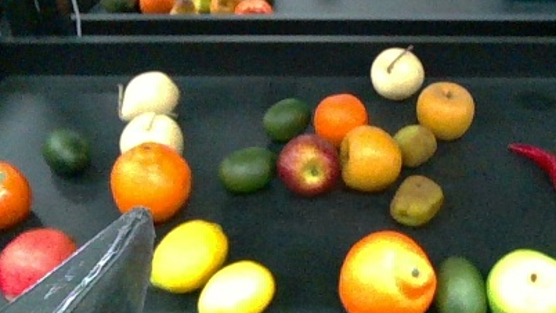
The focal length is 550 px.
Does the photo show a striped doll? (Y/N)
N
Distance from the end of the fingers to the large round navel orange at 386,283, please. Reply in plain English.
432mm, roughly.
